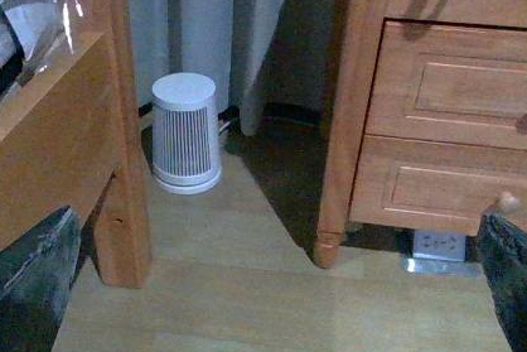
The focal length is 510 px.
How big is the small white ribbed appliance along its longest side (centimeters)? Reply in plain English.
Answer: 22.3 centimeters or so.
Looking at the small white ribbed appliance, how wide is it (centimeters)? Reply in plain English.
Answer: It's about 11.5 centimeters across.
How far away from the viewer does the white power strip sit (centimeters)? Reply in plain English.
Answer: It's 76.1 centimeters away.
